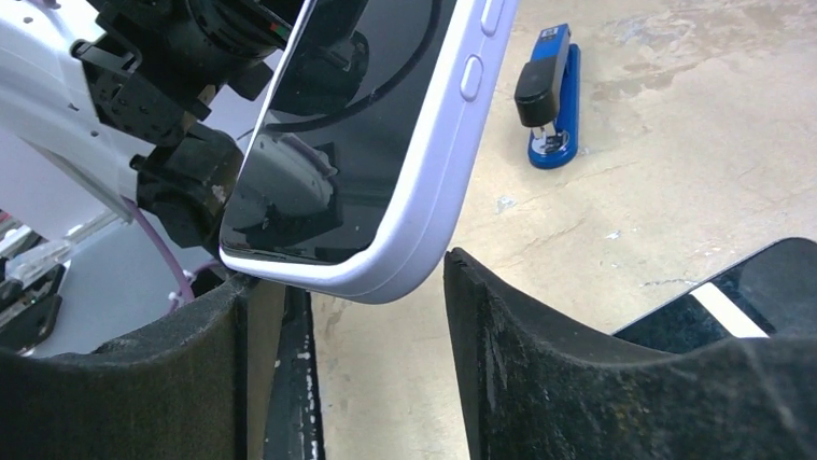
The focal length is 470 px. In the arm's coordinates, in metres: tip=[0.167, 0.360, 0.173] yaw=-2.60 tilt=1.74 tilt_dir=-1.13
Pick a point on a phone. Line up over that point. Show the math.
Phone: pixel (339, 220)
Spot straight below the gripper: (364, 256)
Error right in the image ~ 0.024 m, after correcting for the viewing angle (in raw pixels, the point is left of the landing spot)
Error up in the image ~ -0.044 m, after correcting for the viewing angle (in raw pixels, the point is above the landing spot)
Image right, in the arm's axes = (cos(yaw), sin(yaw)) = (cos(-2.60), sin(-2.60)) = (-0.857, -0.516)
Image up, in the arm's axes = (-sin(yaw), cos(yaw)) = (0.516, -0.857)
Move = error right * image right + error up * image up = 0.024 * (-0.857, -0.516) + (-0.044) * (0.516, -0.857) = (-0.043, 0.025) m
Goal = tip + move = (0.167, 0.360) + (-0.043, 0.025) = (0.124, 0.385) m
Distance to move = sqrt((-0.043)**2 + 0.025**2) = 0.050 m
Lined up already (within 0.02 m)? 0.050 >= 0.02, so no
